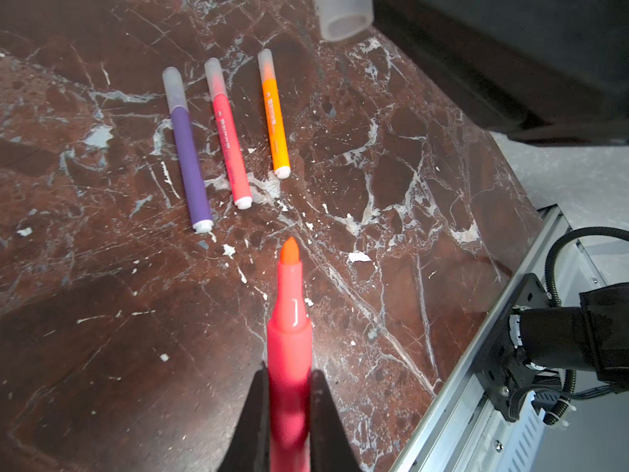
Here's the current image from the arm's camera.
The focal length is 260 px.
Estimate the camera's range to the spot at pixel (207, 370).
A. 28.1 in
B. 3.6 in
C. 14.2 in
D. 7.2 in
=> D
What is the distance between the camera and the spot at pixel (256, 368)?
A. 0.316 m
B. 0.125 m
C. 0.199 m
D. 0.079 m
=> C
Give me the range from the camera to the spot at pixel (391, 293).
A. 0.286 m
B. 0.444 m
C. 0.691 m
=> A
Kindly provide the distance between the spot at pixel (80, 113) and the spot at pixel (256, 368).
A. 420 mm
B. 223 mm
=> B
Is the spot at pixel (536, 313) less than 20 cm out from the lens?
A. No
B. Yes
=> A
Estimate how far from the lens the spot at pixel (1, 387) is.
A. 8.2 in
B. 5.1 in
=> B
